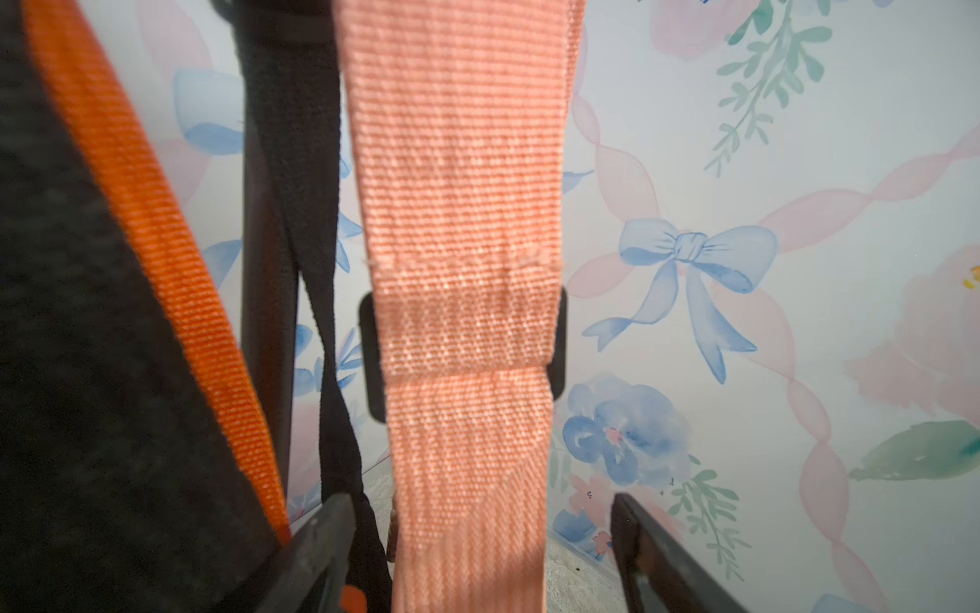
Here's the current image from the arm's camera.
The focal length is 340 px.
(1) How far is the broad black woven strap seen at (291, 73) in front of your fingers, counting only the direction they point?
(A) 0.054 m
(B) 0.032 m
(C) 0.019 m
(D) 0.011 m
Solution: (B)
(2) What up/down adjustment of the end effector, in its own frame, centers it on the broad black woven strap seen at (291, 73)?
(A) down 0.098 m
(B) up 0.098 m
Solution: (B)
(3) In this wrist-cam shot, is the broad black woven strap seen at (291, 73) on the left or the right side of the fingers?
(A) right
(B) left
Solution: (B)
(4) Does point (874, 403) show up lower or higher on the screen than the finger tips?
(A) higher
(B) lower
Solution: (A)
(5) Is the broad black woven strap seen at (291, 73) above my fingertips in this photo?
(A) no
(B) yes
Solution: (B)
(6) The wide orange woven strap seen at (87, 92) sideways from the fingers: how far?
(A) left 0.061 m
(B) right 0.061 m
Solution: (A)
